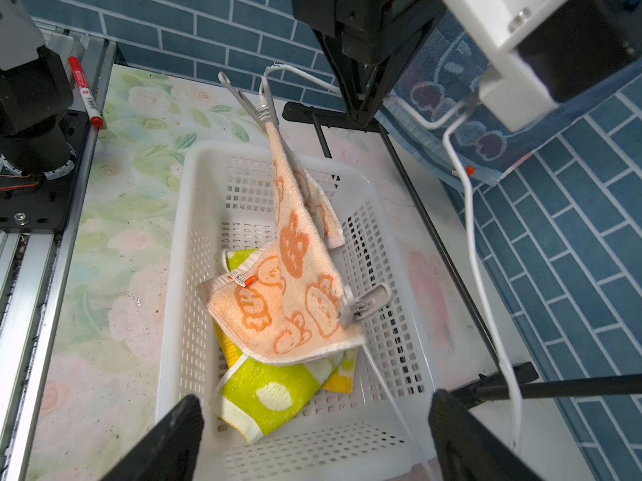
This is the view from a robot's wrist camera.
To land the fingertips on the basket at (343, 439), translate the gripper 0.034 m right, 0.201 m down and 0.105 m forward.
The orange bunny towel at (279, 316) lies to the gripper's left.
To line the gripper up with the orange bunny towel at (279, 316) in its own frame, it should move 0.035 m left and 0.113 m down.
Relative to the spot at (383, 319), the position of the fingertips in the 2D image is lower.
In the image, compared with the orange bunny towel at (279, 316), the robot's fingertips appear lower.
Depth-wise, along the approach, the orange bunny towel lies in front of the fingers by 0.180 m.
